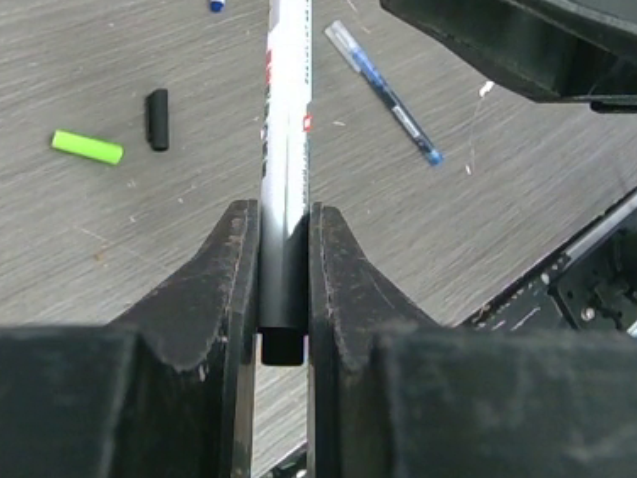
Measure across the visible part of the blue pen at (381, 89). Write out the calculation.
Actual size ≈ 14.3 cm
Edge pixels: (330, 24), (439, 163)
Size in the image = √((439 - 330)² + (163 - 24)²) = 177 px
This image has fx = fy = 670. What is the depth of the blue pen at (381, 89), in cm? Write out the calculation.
Depth = focal length × actual size / size in the image = 670 × 14.3 / 177 = 54.1 cm
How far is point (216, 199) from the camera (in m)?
0.446
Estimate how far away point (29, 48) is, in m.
0.424
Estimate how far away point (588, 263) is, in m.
0.566
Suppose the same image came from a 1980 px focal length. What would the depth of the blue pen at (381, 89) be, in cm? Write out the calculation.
Depth = focal length × actual size / size in the image = 1980 × 14.3 / 177 = 160.0 cm
